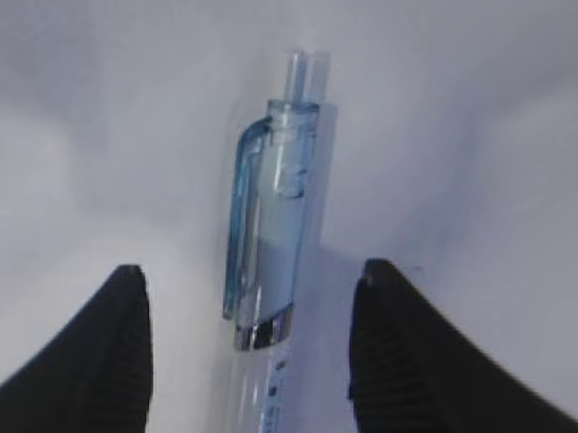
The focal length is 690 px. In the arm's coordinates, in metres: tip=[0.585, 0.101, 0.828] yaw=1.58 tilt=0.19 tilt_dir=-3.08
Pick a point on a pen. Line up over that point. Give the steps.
Pen: pixel (269, 307)
Where the gripper would land: (245, 232)
Error right in the picture ~ 0.005 m
Error up in the picture ~ -0.016 m
Picture right, in the arm's axes = (cos(yaw), sin(yaw)) = (cos(1.58), sin(1.58)) = (-0.009, 1.000)
Picture up, in the arm's axes = (-sin(yaw), cos(yaw)) = (-1.000, -0.009)
Move = error right * picture right + error up * picture up = 0.005 * (-0.009, 1.000) + (-0.016) * (-1.000, -0.009) = (0.016, 0.005) m
Goal = tip + move = (0.585, 0.101) + (0.016, 0.005) = (0.601, 0.106) m
Length of the move = sqrt(0.016**2 + 0.005**2) = 0.017 m
Lined up before the move (within 0.02 m)? 0.017 < 0.02, so yes
